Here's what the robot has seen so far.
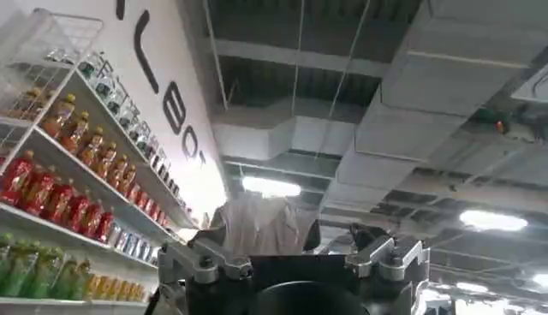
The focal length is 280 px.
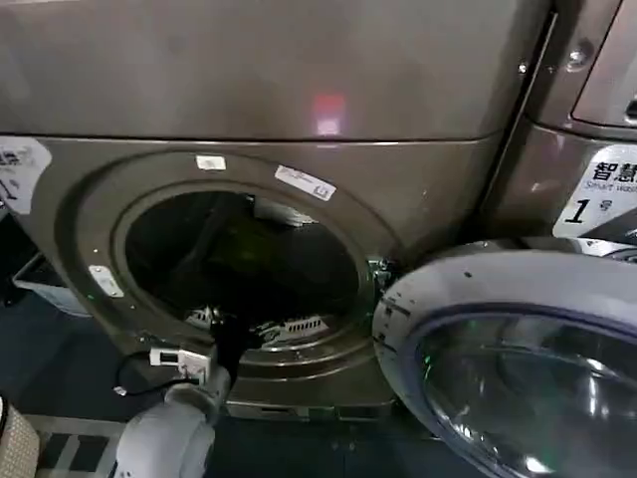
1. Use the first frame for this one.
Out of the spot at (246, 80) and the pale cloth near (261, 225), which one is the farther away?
the spot at (246, 80)
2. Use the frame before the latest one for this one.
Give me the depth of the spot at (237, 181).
672 millimeters
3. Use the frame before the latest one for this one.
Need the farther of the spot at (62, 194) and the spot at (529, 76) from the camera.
the spot at (529, 76)
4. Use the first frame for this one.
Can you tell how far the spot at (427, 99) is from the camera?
305 millimeters
